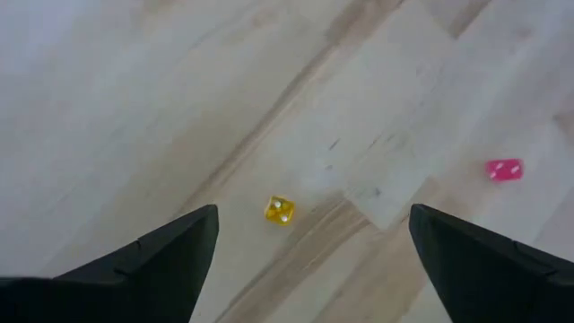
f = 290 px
Q1. If I add a logo on one half, which half keeps it off the pink die at (505,170), left or right?
A1. Left

Q2. Which side of the pink die at (505,170) needs a block so the tiny yellow die at (280,210) can't slide sideways into it, right or left, from the camera's view?
A2. Left

